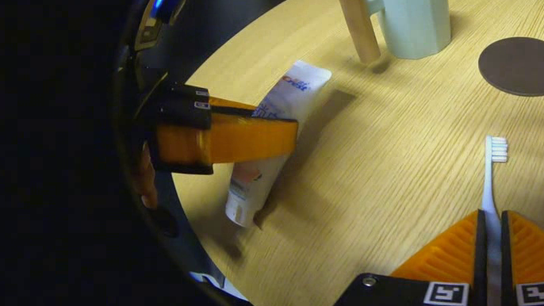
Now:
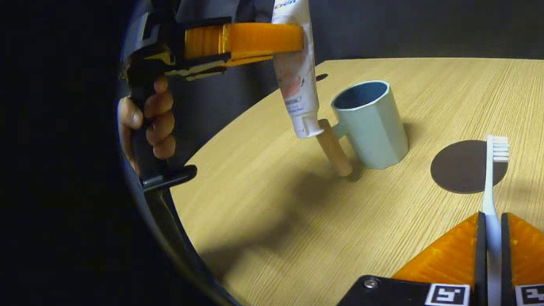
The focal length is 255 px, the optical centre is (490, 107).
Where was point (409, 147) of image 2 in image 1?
[452, 38]
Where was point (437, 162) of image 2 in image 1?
[486, 57]
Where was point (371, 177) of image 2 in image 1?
[402, 67]
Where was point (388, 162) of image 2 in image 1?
[426, 51]
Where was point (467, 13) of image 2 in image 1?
out of view
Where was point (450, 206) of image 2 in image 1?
[501, 110]
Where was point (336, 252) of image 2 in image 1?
[342, 162]
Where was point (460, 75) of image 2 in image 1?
out of view
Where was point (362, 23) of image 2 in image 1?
out of view
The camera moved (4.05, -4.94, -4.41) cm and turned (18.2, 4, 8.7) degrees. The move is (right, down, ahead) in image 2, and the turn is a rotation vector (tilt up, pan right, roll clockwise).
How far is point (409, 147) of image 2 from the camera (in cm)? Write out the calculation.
Match in image 1: (452, 38)
Lens distortion: too large to triangulate
Estimated depth ≈ 32.2 cm
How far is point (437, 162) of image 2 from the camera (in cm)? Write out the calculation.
Match in image 1: (486, 57)
Lens distortion: too large to triangulate
Estimated depth ≈ 29.1 cm
